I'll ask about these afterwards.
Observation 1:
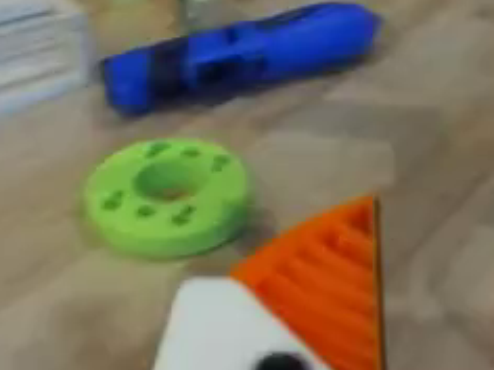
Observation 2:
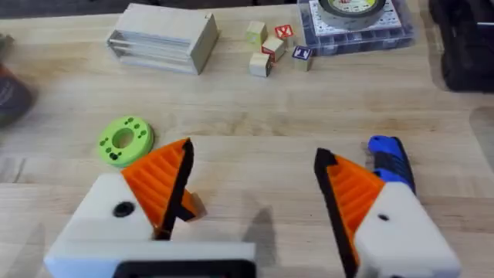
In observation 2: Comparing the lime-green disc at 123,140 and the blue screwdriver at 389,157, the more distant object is the lime-green disc.
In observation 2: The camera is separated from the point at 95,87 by 54.8 centimeters.
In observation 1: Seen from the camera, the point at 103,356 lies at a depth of 36.2 centimeters.
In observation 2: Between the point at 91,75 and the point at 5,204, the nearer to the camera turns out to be the point at 5,204.
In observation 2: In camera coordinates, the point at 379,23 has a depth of 49.4 centimeters.
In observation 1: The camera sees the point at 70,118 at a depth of 52.0 centimeters.
